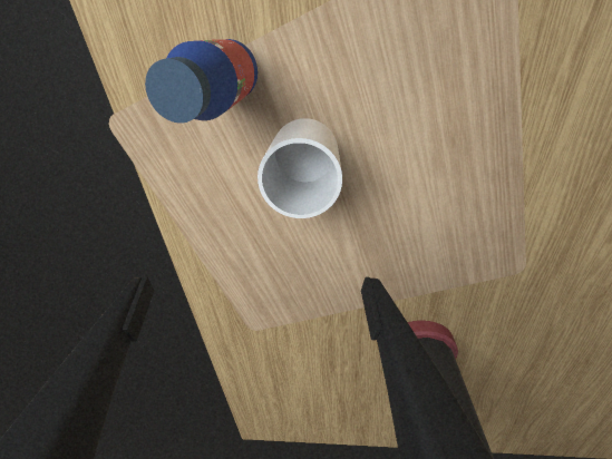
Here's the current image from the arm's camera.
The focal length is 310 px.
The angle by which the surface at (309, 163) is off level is 0°.
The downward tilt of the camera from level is 59°.
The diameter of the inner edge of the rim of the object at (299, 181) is 57 millimetres.
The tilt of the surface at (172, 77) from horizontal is 0°.
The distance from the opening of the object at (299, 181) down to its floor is 64 millimetres.
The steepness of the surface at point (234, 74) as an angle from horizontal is 89°.
